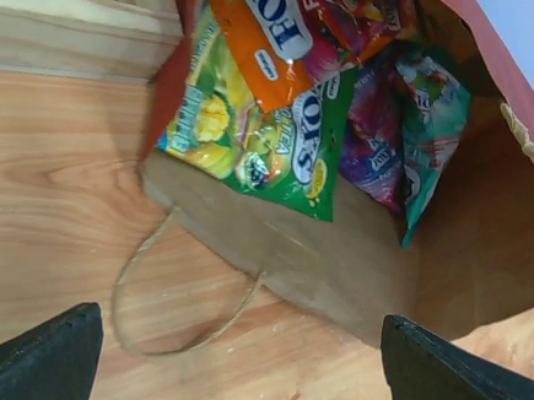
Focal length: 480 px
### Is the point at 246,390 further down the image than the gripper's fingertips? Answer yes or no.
Yes

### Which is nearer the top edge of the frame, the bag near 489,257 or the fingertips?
The bag near 489,257

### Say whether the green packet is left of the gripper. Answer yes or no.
No

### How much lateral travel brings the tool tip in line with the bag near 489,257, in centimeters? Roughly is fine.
Right by 18 centimetres

